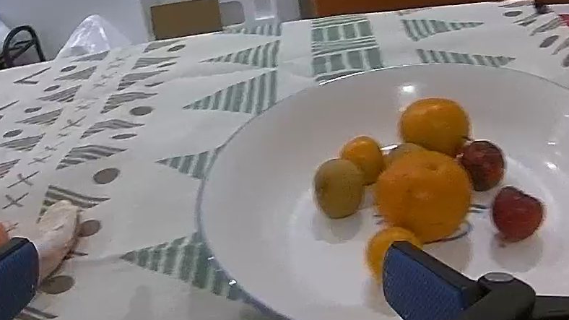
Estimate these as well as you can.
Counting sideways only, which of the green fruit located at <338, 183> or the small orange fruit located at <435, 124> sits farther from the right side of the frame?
the green fruit
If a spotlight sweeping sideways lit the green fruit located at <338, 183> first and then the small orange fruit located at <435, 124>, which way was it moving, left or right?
right
